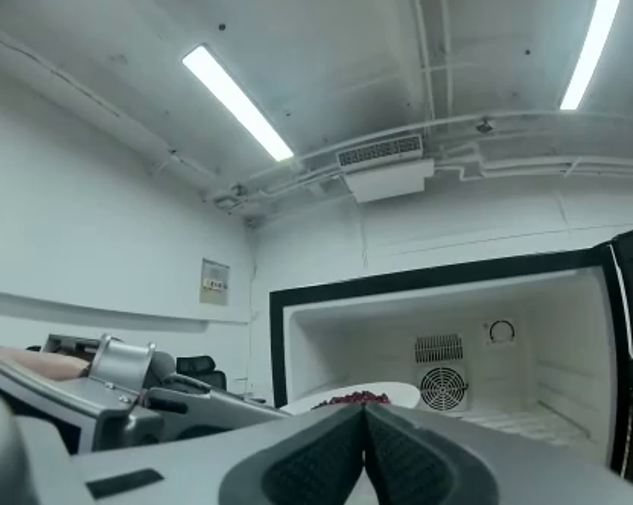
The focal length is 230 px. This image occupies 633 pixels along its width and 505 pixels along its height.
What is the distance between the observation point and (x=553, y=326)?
20.2cm

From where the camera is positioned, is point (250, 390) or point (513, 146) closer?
point (513, 146)

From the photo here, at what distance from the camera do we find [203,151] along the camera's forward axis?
97.29 inches

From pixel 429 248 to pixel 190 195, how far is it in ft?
9.540

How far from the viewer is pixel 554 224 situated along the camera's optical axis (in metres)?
1.804

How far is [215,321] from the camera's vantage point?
2700 mm

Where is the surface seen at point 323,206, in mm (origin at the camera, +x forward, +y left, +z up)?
(3257, -86, 651)

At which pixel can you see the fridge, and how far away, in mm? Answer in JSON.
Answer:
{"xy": [518, 350], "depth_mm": 270}

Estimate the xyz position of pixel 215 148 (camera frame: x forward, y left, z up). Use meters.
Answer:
(2.546, 1.159, 1.186)

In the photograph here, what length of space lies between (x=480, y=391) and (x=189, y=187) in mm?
3251

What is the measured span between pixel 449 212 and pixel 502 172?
752 millimetres

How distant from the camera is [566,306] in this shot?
17.5 cm

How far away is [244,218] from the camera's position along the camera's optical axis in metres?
3.551

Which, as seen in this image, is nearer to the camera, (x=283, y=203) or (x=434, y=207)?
(x=434, y=207)

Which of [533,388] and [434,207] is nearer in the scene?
[533,388]

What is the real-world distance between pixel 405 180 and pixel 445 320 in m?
2.345

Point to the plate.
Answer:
(402,394)

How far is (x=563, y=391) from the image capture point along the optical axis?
0.153 m

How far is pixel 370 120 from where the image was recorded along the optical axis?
2.364 meters
